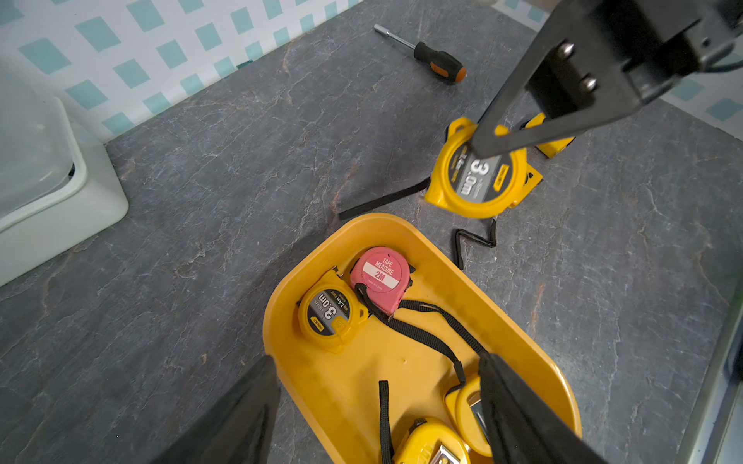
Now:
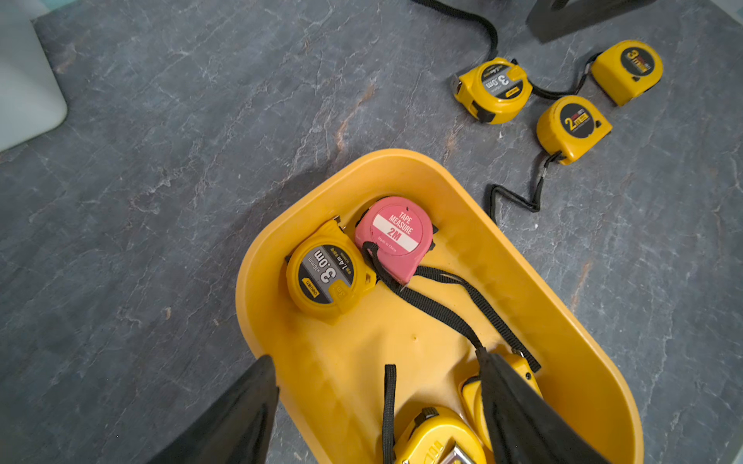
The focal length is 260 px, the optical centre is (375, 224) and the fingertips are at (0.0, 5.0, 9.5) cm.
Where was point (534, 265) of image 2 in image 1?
[495, 291]
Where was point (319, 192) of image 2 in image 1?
[320, 249]
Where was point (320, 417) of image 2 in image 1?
[330, 429]
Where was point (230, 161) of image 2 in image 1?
[250, 232]
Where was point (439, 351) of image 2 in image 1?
[425, 370]
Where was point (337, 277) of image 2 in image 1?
[337, 314]
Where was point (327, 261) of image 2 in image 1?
[329, 302]
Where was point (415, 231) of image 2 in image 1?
[396, 272]
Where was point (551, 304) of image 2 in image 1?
[506, 324]
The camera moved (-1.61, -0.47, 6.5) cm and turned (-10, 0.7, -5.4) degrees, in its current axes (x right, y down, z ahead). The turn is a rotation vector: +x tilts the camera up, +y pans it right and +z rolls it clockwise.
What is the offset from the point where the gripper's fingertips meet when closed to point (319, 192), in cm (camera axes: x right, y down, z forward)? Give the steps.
Match in image 1: (320, 249)
Lens distortion: small
Without the rotation = (320, 249) rotated by (10, -0.7, 5.4) degrees = (317, 198)
Disparity in y = 198 − 192 = 6 px, too small to triangulate
Depth by eye ≈ 16.8 cm
Right of the camera ≈ -3.6 cm
Down from the camera ≈ -1.9 cm
Offset = (right, down, depth) − fingertips = (-3.6, -1.9, 16.8) − (0.0, 5.0, 9.5) = (-3.6, -6.9, 7.3) cm
Between the fingers? no
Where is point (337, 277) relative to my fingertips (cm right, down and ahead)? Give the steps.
Match in image 1: (337, 314)
Lens distortion: small, but non-square pixels can throw off triangulation
Depth by eye ≈ 18.8 cm
Right of the camera ≈ -2.7 cm
Down from the camera ≈ 3.6 cm
Offset = (right, down, depth) − fingertips = (-2.7, 3.6, 18.8) − (0.0, 5.0, 9.5) = (-2.7, -1.4, 9.3) cm
Between the fingers? no
